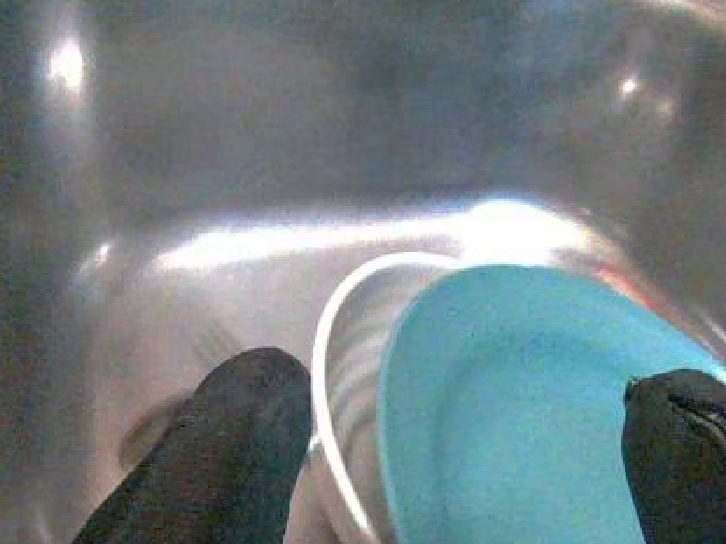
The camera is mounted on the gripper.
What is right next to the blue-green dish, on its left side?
A round item with a white rim

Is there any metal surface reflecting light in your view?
Yes, the metal surface shows bright reflections.

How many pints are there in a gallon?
Eight pints

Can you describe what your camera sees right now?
My two dark gripper fingers are reaching into a shiny metal basin that looks like a sink, with a turquoise dish and a white-rimmed item inside.

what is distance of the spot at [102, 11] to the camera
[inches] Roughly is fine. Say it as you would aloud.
Eleven inches

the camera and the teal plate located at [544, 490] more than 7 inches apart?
Yep

